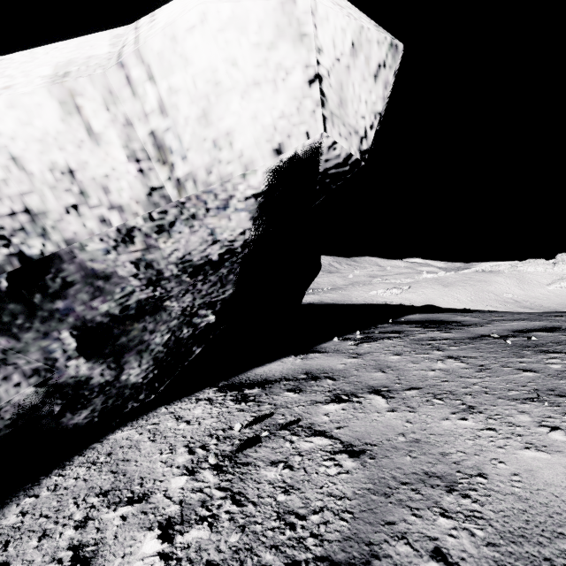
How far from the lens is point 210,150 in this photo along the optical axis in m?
1.14

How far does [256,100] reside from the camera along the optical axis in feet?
3.55

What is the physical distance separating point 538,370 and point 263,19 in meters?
2.37

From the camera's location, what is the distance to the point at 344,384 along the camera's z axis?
6.50ft

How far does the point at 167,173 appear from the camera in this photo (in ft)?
3.87

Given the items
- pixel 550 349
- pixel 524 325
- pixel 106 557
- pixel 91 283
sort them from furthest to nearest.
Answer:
pixel 524 325, pixel 550 349, pixel 91 283, pixel 106 557

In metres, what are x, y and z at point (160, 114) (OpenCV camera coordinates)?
(-0.48, -0.65, 1.10)

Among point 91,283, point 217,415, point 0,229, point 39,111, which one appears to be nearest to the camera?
point 39,111

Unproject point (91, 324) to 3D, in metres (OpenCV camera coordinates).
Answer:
(-0.99, 0.21, 1.46)

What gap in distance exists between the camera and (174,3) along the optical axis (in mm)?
1240

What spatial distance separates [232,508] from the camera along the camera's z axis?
3.41 ft

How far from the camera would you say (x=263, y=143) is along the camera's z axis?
44.4 inches

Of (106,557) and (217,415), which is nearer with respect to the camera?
(106,557)

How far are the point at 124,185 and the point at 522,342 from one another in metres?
3.09

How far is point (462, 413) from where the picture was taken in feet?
4.50

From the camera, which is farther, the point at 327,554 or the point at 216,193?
the point at 216,193

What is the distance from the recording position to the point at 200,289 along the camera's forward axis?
5.47 feet

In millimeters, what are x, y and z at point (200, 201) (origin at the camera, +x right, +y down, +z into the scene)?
(-364, -360, 1244)

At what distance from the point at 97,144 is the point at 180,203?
36cm

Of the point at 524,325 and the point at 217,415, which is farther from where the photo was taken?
the point at 524,325

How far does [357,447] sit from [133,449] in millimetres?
1247

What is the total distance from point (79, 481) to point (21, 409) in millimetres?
494

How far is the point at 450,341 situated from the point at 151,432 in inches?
105
